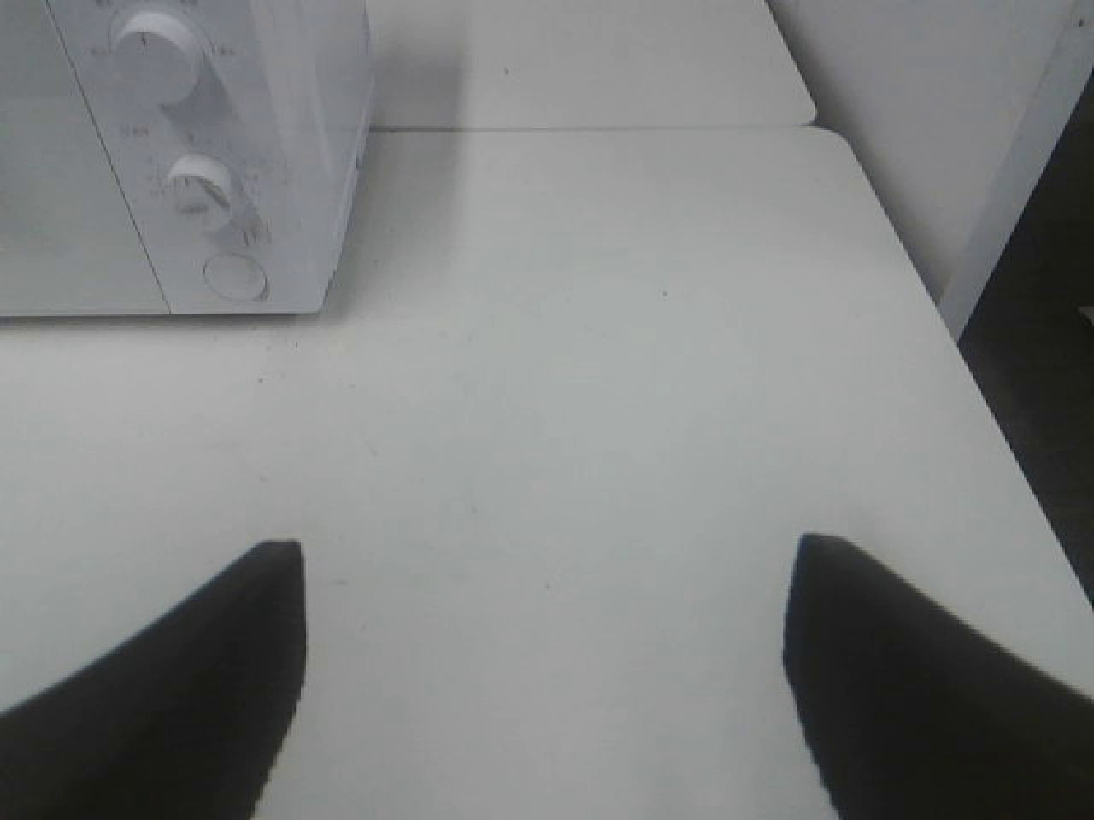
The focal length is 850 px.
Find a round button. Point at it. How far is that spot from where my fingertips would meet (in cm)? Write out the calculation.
Where the fingertips would meet: pixel (547, 599), depth ≈ 12.0 cm
Round button: pixel (236, 277), depth ≈ 51.0 cm
Forward = object depth - fingertip depth = 51.0 - 12.0 = 39.0 cm
Right of the fingertips ≈ -18.4 cm
Down from the fingertips ≈ -9.1 cm
Total distance = sqrt(forward^2 + right^2 + down^2) = sqrt(39.0^2 + (-18.4)^2 + (-9.1)^2) = 44.1 cm
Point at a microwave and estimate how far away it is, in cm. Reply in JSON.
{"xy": [183, 135], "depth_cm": 44.2}
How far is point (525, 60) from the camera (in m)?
0.80
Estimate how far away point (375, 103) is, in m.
0.74
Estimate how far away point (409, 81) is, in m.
0.77
